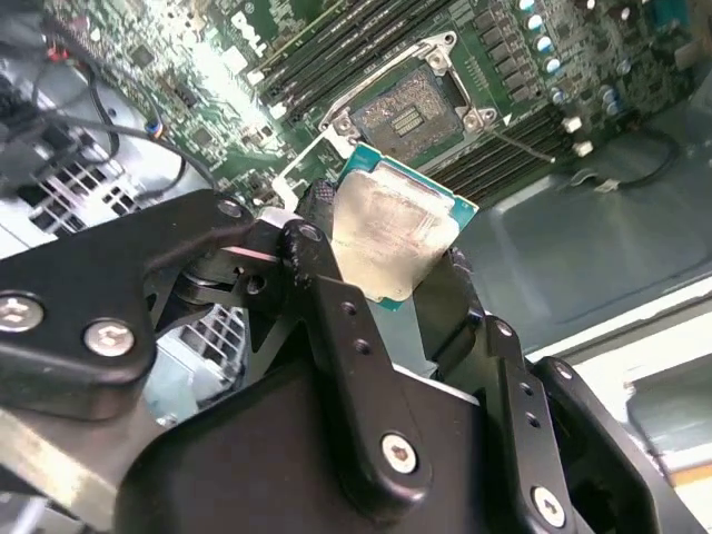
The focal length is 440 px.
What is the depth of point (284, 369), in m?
0.076
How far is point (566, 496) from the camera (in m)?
0.071
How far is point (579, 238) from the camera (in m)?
0.263
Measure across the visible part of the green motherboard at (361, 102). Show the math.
Real size ≈ 35.5 cm
Endpoints: (134, 102), (674, 102)
Apparent size = 674 - 134 = 540 px
